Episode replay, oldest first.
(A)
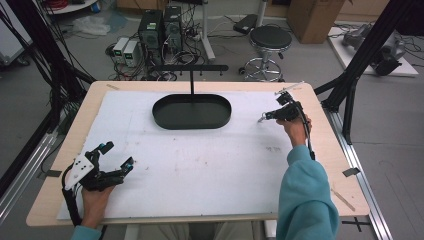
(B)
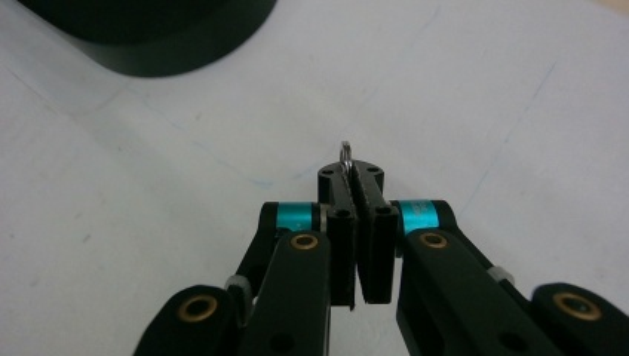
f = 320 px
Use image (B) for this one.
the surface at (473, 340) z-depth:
0.046 m.
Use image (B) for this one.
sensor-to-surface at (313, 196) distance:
0.162 m.
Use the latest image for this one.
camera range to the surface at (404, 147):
0.165 m.
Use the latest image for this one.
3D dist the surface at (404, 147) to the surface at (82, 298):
0.178 m.
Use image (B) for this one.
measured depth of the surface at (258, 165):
0.171 m.
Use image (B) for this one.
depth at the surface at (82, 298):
0.159 m.
